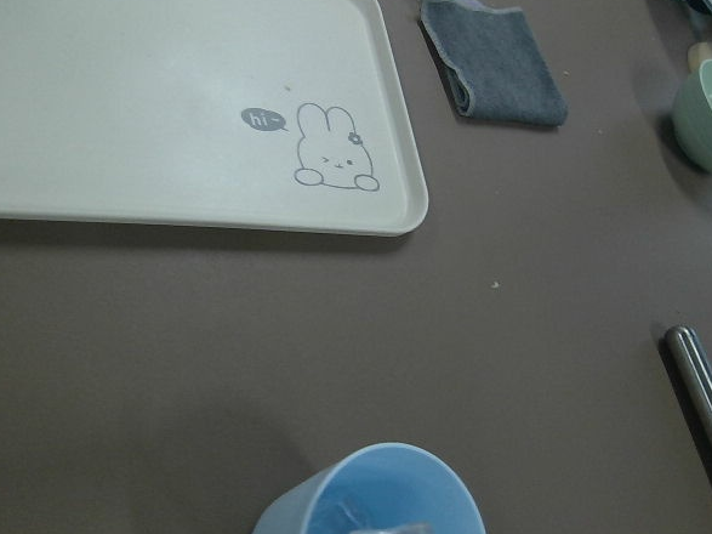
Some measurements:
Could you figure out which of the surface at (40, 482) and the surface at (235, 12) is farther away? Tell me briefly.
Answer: The surface at (235, 12), by depth.
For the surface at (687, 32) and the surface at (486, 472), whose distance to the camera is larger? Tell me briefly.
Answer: I think the surface at (687, 32).
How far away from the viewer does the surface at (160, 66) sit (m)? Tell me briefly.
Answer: 0.324 metres.
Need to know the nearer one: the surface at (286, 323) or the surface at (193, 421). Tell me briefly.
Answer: I'd say the surface at (193, 421).
